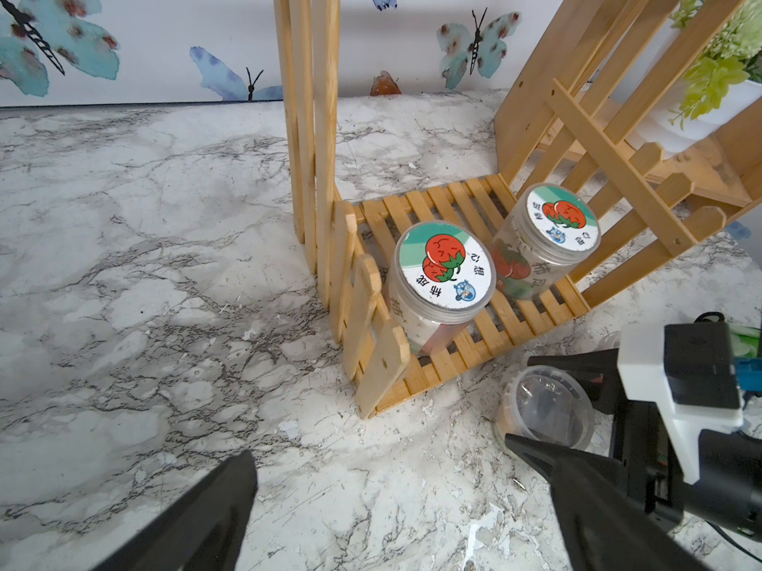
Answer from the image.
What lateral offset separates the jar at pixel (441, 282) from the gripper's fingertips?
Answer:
right by 29 mm
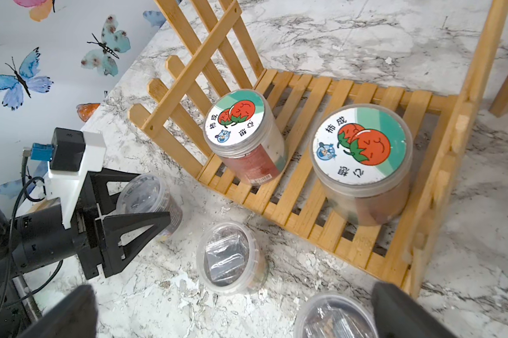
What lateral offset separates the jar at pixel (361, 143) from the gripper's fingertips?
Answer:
right by 117 mm
